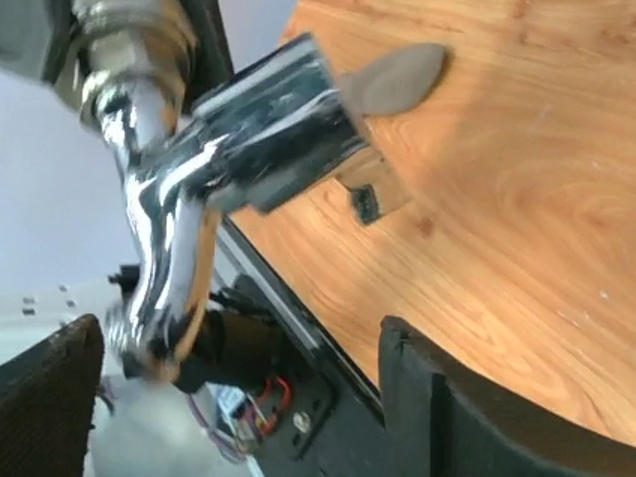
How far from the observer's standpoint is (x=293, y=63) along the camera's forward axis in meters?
0.135

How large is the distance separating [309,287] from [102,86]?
1.372ft

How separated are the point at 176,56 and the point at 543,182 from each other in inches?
11.54

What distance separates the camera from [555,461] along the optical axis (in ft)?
0.233

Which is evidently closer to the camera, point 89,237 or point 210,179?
point 210,179

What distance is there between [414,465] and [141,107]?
0.099m

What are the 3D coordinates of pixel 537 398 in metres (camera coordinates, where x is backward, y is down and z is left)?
(-0.365, 0.089, -0.121)

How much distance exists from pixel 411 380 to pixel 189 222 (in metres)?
0.056

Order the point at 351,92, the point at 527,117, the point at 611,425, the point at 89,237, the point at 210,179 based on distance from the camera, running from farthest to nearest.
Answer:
the point at 89,237, the point at 351,92, the point at 527,117, the point at 611,425, the point at 210,179

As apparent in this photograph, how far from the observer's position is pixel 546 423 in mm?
90

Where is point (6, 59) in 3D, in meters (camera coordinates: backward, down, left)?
(-0.160, -0.046, 0.080)

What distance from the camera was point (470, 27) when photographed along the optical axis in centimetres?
48.8

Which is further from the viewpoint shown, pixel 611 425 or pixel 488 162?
pixel 488 162

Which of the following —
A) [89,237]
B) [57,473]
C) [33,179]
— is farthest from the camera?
[89,237]

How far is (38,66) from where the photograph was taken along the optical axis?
0.148 metres

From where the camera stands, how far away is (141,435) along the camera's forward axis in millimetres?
740

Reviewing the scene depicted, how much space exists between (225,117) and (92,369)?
0.061 m

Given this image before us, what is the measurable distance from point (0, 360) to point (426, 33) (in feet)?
1.341

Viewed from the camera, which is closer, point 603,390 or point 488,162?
point 603,390

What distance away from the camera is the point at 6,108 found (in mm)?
655

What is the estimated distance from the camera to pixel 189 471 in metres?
0.633

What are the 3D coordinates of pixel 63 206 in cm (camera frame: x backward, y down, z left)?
(-72.9, -3.8, 29.7)

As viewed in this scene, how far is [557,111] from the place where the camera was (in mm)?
408
